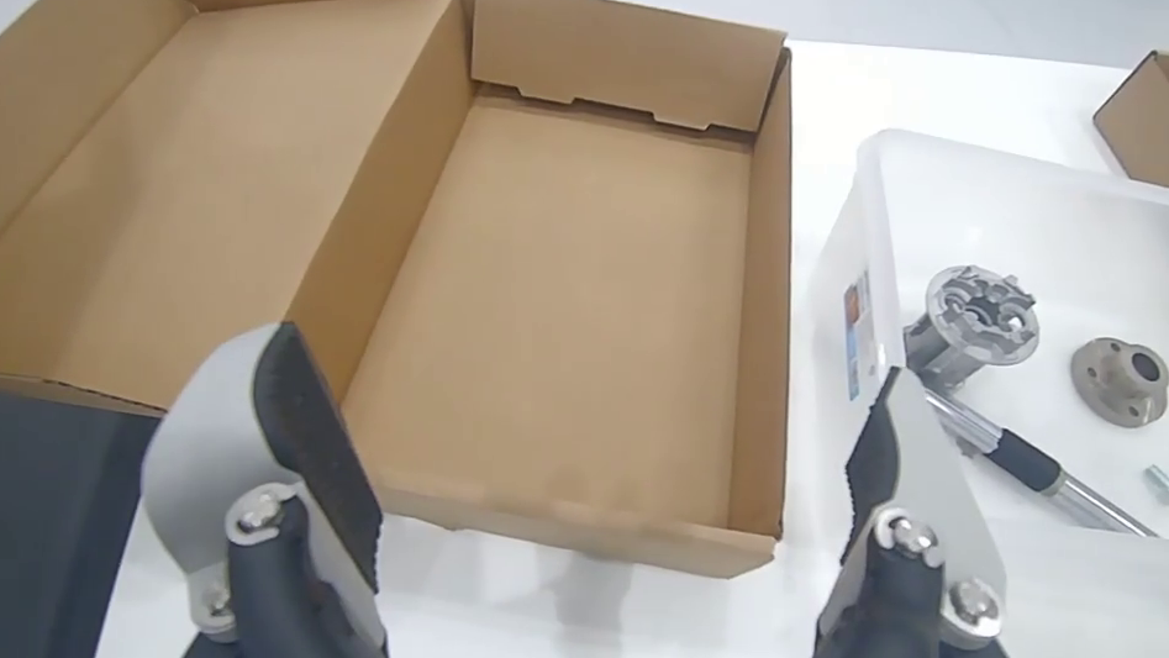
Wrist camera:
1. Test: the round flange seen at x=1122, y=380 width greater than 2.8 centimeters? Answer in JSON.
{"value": true}
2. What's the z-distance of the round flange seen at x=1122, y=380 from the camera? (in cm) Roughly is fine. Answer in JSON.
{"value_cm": 32}
